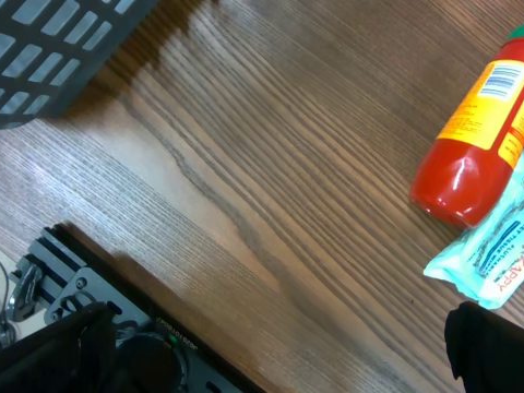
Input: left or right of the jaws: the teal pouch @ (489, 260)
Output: right
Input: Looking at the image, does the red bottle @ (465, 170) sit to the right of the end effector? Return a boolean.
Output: true
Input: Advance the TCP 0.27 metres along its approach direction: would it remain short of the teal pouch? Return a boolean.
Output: false
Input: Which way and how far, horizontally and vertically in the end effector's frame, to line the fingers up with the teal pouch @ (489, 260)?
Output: right by 0.164 metres, down by 0.097 metres
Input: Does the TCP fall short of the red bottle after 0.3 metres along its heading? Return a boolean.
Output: false
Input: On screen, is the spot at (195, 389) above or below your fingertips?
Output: below
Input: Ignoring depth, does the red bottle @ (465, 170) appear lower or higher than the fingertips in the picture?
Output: higher
